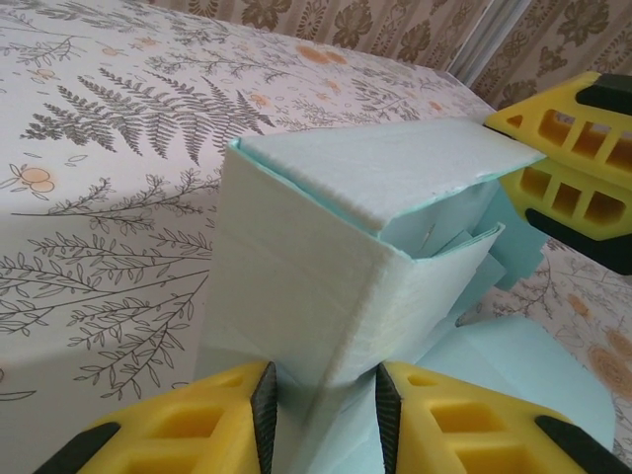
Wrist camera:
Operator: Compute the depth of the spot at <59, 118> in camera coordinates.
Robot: 20.3 centimeters.
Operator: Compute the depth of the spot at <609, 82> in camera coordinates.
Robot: 11.8 centimeters.
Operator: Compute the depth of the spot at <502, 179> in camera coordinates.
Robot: 14.9 centimeters.
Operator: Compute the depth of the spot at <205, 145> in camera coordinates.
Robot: 23.9 centimeters.
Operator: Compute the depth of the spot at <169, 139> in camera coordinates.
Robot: 22.9 centimeters.
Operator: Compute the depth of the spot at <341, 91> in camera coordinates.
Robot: 39.7 centimeters.
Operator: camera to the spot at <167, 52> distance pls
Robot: 30.0 centimeters.
